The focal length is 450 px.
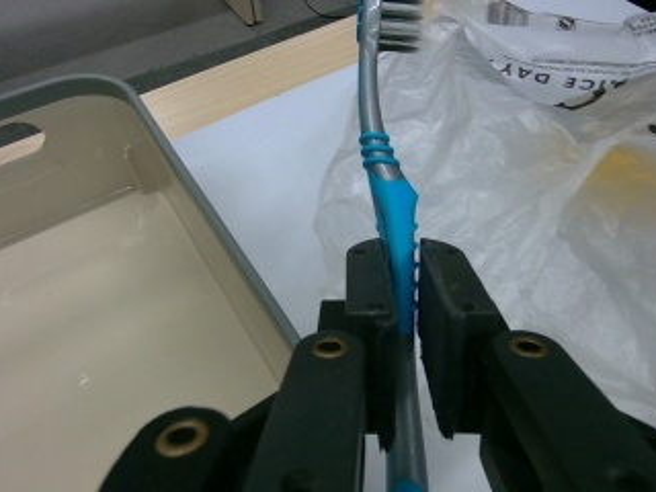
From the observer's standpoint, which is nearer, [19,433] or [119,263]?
[19,433]

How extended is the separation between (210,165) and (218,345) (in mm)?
146

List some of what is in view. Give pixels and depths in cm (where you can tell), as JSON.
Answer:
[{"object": "bag", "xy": [595, 175]}, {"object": "toothbrush", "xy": [388, 185], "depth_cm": 8.9}, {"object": "bin", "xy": [62, 339], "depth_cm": 26.3}]

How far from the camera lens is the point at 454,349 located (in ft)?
0.24

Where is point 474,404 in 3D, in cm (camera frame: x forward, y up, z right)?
(7.5, -2.7, 2.5)

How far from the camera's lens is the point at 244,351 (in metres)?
0.26

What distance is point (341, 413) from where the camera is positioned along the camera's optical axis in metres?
0.06

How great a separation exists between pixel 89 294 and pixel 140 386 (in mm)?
71

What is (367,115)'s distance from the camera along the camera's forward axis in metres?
0.10

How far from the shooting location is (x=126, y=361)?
0.25m

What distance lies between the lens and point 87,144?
288 millimetres

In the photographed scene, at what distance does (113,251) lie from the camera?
11.63 inches

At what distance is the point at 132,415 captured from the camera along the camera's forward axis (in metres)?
0.24

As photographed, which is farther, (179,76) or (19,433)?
(179,76)

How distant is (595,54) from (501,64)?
8.3cm

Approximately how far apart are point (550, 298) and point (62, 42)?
6.310 feet

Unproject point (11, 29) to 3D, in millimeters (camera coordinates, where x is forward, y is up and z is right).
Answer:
(1693, 786, -1142)

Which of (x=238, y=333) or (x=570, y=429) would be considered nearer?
(x=570, y=429)
